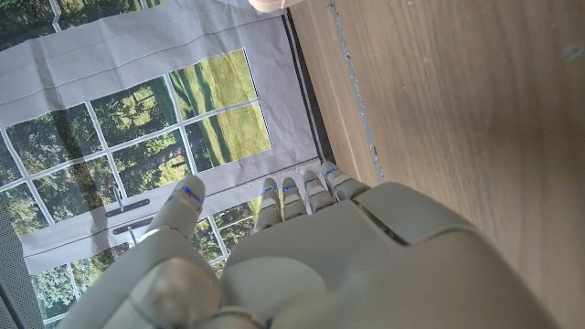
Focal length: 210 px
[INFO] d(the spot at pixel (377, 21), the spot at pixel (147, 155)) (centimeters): 55
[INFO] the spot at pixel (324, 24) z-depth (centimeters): 30
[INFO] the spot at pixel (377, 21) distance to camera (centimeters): 17
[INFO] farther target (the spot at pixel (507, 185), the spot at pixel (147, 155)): spot at pixel (147, 155)
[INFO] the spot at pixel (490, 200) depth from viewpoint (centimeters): 12
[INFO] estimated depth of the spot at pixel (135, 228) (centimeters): 52
